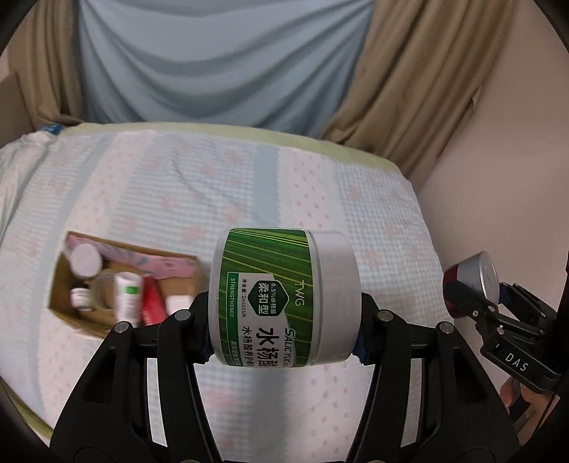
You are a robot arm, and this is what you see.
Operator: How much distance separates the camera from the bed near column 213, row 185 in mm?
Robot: 524 millimetres
